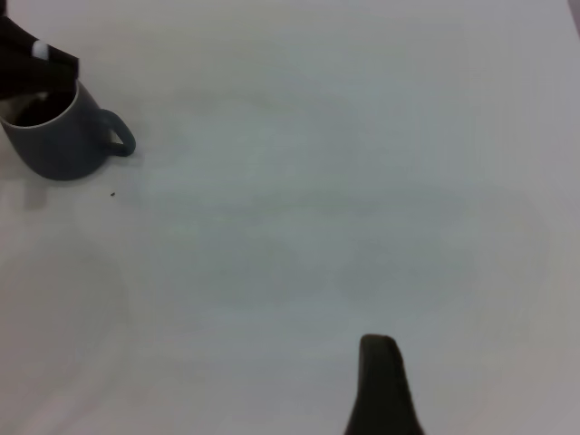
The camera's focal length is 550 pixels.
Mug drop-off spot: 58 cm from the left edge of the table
Q: What's the spatial distance between pixel (x=543, y=188) and pixel (x=485, y=352)? In cm, please.
A: 19.1
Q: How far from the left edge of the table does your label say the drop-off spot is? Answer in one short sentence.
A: The label says the drop-off spot is 58 cm from the left edge.
Q: Checking: how far is the cup @ (x=60, y=145) from my camera right now? In cm, please.
A: 54.6
Q: How far away from the viewer does pixel (x=347, y=283) sit? In cm, please.
A: 52.1
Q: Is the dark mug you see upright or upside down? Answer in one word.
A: Upright
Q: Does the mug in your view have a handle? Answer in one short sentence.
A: Yes, the mug has a handle.
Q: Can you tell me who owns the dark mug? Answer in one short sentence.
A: I can't tell who owns the mug from the photo.
